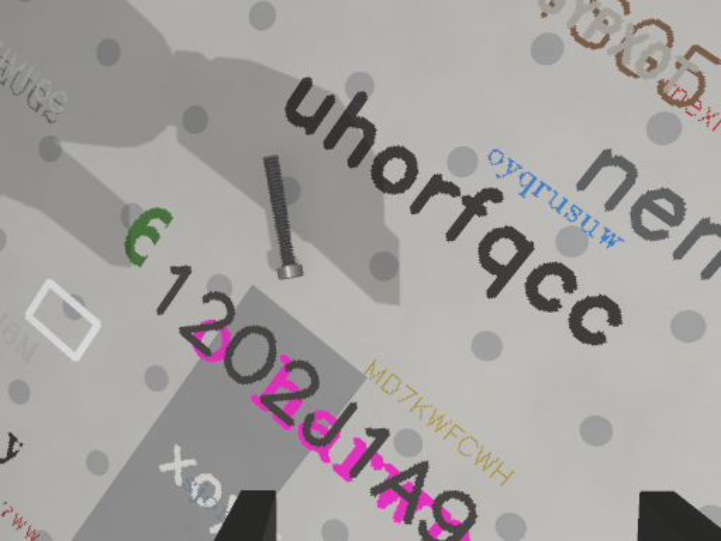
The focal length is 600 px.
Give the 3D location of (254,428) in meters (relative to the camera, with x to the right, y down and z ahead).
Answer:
(-0.040, 0.060, 0.226)

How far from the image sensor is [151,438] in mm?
236

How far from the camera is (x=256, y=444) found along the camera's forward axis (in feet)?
0.743

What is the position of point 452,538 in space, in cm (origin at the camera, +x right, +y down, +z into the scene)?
(3.3, 9.6, 21.2)

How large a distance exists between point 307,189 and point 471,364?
0.279ft

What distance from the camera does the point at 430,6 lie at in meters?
0.204

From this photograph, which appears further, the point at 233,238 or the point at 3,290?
the point at 3,290

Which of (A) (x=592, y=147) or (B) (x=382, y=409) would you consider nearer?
(A) (x=592, y=147)

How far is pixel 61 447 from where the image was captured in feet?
0.804

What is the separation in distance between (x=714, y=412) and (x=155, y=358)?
0.199m

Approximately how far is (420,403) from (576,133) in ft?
0.348

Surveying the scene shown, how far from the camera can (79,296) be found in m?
0.239

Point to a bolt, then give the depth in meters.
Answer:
(280, 219), 0.212 meters

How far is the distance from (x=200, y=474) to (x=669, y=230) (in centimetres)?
19.0

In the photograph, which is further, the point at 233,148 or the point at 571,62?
the point at 233,148

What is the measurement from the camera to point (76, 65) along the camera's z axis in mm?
234

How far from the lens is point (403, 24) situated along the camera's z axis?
0.206m

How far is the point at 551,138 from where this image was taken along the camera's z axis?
198 mm
